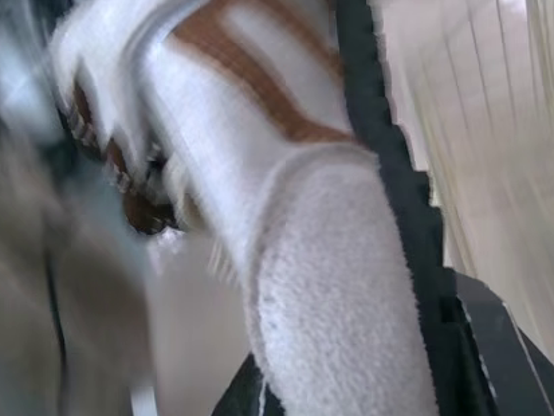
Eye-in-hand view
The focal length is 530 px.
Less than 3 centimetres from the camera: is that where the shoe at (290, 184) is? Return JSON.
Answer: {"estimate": false}
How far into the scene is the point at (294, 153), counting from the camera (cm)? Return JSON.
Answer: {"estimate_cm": 6.7}
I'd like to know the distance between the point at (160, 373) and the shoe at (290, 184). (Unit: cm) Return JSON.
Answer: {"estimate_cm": 30.9}
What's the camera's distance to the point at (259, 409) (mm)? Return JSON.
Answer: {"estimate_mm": 59}
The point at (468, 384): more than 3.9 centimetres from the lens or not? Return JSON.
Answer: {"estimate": true}
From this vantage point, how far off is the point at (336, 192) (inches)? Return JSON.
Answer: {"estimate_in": 2.5}
